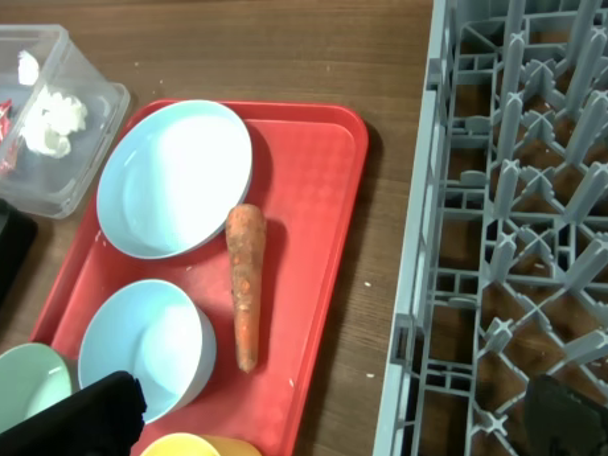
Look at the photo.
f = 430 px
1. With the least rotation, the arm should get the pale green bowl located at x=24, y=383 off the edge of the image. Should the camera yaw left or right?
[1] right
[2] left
1
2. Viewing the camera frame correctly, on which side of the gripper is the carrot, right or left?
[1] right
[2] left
2
